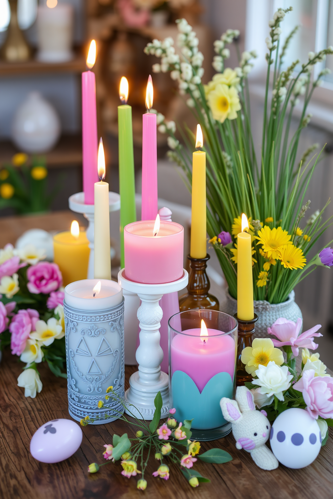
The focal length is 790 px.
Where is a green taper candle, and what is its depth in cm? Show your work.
Location: (125, 164)
Opposite edges: (124, 76), (124, 266)
Size in the image = 266 - 76 = 190 px
Physical size ≈ 24.9 cm
Depth = focal length · physical size / size in the image = 790 · 24.9 / 190 = 103.5 cm
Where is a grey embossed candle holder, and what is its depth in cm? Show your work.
Location: (94, 348)
Opposite edges: (93, 279), (95, 424)
Size in the image = √((95 - 93)² + (424 - 279)²) = 145 px
Physical size ≈ 17.2 cm
Depth = focal length · physical size / size in the image = 790 · 17.2 / 145 = 93.7 cm
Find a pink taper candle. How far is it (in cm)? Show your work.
Location: (89, 126)
Opposite edges: (89, 203), (92, 40)
Size in the image = √((92 - 89)² + (203 - 40)²) = 163 px
Physical size ≈ 22.6 cm
Depth = focal length · physical size / size in the image = 790 · 22.6 / 163 = 109.5 cm
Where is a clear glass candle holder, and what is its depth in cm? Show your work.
Location: (202, 369)
Opposite edges: (201, 310), (202, 439)
Size in the image = √((202 - 201)² + (439 - 310)²) = 129 px
Physical size ≈ 15.0 cm
Depth = focal length · physical size / size in the image = 790 · 15.0 / 129 = 91.9 cm
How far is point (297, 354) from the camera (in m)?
0.953
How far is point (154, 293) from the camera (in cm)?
90.9
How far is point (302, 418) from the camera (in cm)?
87.6
